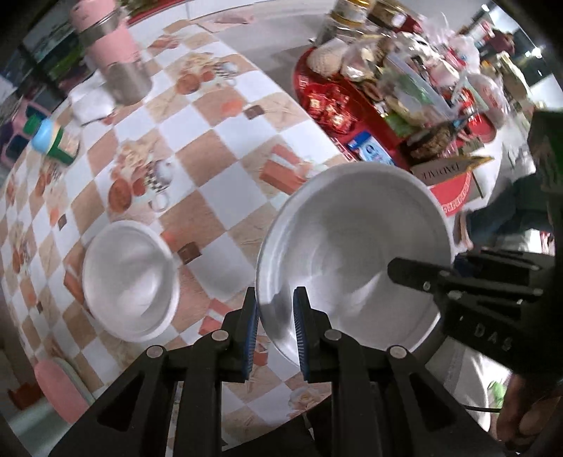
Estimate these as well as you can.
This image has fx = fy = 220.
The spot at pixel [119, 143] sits 23 centimetres from the camera.
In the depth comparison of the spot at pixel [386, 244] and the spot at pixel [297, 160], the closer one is the spot at pixel [386, 244].
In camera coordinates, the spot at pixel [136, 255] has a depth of 23 centimetres.
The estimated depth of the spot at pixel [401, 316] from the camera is 13 centimetres.
